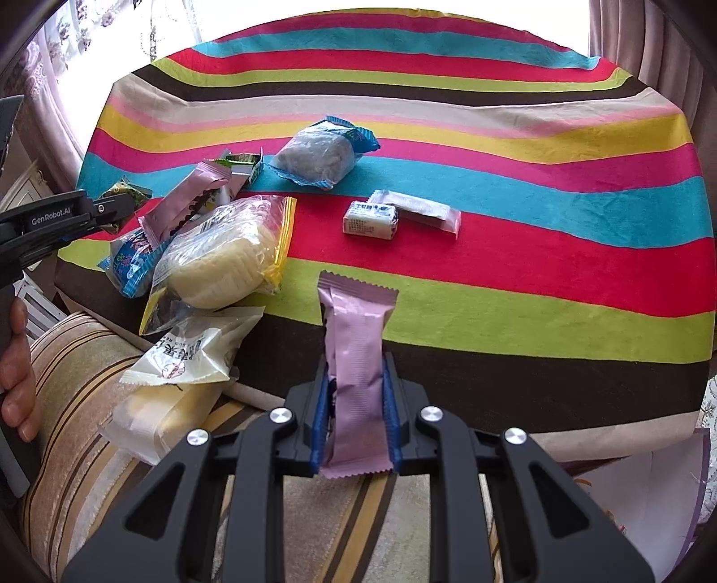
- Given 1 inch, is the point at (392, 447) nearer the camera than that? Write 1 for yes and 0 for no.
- 0
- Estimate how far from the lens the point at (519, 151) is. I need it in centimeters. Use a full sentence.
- The camera sees the point at (519, 151) at a depth of 24.2 centimeters.
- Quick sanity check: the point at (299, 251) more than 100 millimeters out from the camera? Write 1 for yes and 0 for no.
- 1
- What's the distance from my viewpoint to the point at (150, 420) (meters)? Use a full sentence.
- The z-distance from the camera to the point at (150, 420) is 0.080 meters.
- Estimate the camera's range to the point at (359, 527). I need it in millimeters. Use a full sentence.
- Measured from the camera, the point at (359, 527) is 76 millimeters away.
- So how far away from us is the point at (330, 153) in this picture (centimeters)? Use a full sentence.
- The estimated depth of the point at (330, 153) from the camera is 19.5 centimeters.
